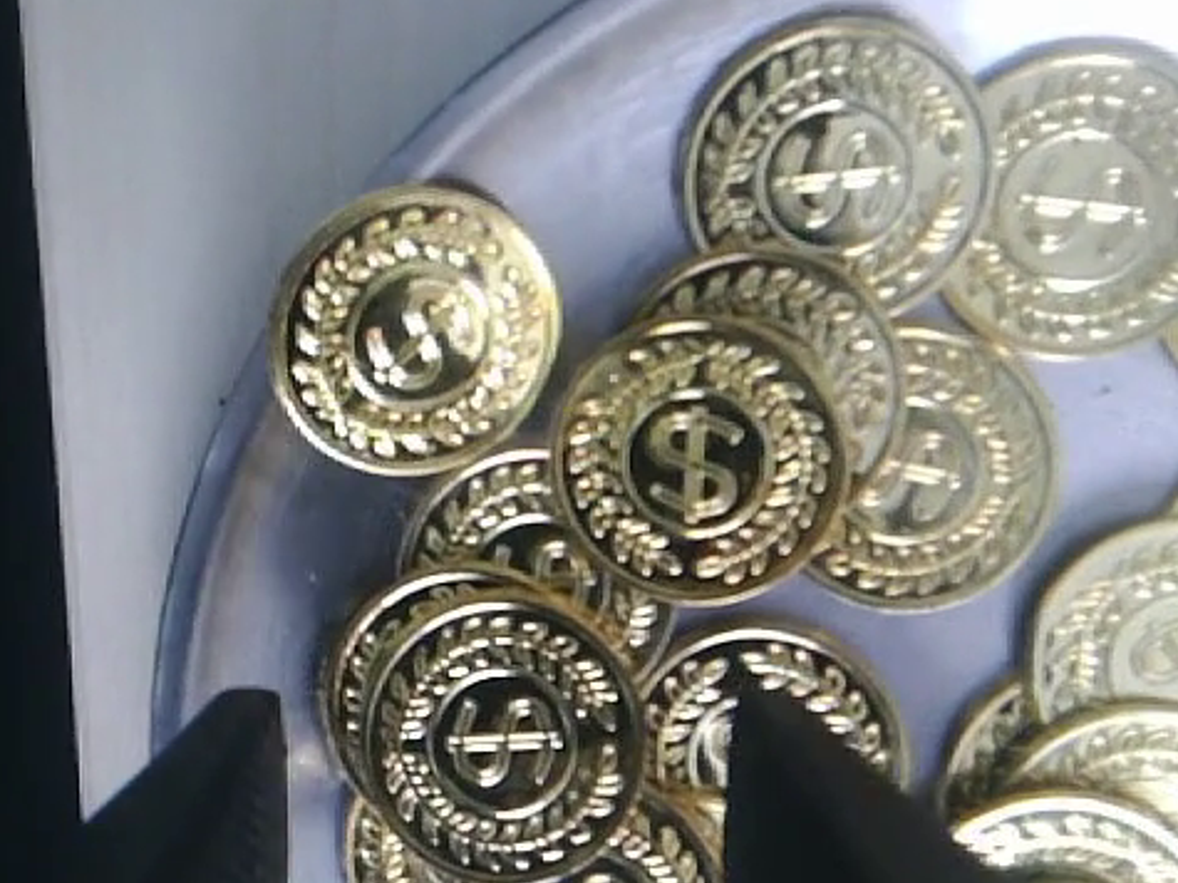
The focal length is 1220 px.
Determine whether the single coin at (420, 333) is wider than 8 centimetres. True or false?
false
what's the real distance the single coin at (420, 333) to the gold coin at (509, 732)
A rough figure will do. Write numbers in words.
five centimetres
